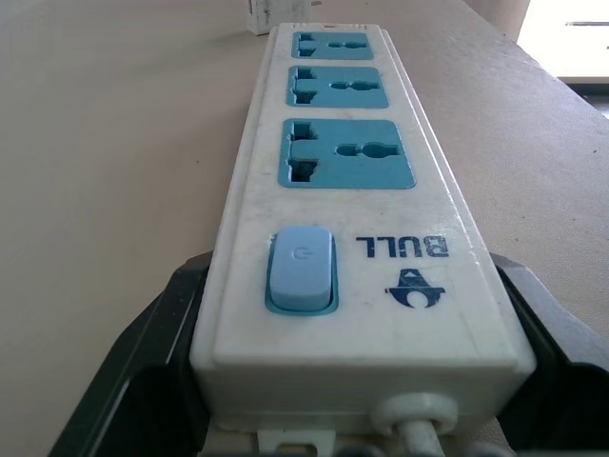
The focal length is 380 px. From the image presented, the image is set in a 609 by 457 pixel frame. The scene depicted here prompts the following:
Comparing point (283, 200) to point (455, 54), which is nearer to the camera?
point (283, 200)

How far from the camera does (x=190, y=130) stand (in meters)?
0.17

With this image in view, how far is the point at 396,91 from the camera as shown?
124 millimetres

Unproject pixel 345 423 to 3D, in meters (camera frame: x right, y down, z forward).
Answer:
(0.008, 0.036, 0.070)

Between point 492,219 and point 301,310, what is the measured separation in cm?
9.7

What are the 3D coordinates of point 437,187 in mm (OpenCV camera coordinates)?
(30, -10, 86)

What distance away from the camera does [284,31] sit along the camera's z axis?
6.70 inches

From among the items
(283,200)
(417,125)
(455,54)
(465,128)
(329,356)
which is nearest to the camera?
(329,356)

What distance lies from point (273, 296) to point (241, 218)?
2.2 cm

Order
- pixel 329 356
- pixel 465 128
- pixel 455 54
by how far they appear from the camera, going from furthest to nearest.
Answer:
1. pixel 455 54
2. pixel 465 128
3. pixel 329 356

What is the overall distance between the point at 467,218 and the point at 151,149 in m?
0.14

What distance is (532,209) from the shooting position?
136 millimetres

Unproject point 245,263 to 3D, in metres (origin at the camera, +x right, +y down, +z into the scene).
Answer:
(-0.011, 0.006, 0.071)

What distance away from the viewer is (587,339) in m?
0.06

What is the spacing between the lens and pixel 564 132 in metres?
0.17

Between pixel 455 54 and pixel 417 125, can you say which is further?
pixel 455 54

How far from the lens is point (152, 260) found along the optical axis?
0.12m

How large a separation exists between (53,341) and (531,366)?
4.44 inches

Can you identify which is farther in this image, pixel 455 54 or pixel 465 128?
pixel 455 54

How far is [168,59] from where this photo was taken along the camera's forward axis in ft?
0.77

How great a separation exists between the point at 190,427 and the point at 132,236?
0.266ft

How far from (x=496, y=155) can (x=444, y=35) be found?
0.498ft

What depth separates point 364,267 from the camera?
0.232ft
